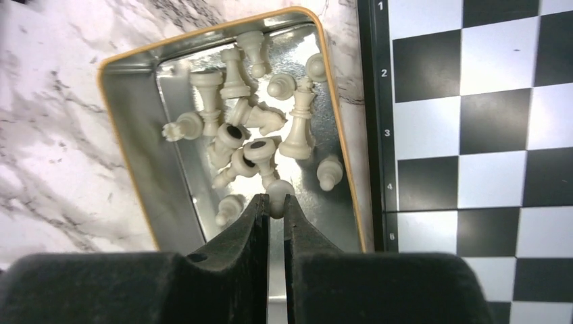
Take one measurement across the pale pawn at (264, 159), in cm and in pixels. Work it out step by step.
Real size ≈ 2.5 cm
Edges: (254, 141), (274, 174)
Size in pixels = √((274 - 254)² + (174 - 141)²) = 39 px
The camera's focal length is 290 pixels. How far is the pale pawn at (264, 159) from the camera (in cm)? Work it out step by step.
Distance from the camera = focal length × real size / size in pixels = 290 × 2.5 / 39 = 18.6 cm
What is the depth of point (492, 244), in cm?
16.7
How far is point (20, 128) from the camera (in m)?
0.227
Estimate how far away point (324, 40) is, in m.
0.120
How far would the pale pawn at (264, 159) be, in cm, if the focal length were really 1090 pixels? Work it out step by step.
Distance from the camera = focal length × real size / size in pixels = 1090 × 2.5 / 39 = 69.9 cm
